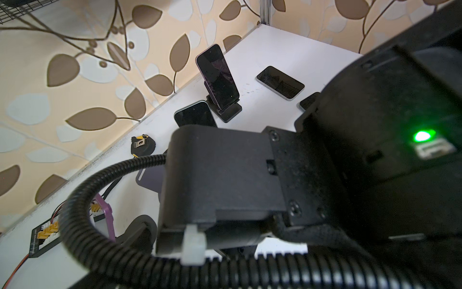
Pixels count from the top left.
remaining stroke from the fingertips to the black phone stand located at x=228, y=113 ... 0.41 metres.
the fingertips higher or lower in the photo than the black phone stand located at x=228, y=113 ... Lower.
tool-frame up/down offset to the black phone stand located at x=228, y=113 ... 0.05 metres down.
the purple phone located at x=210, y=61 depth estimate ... 0.40 metres.
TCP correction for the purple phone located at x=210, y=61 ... 0.04 metres left, 0.08 metres up.
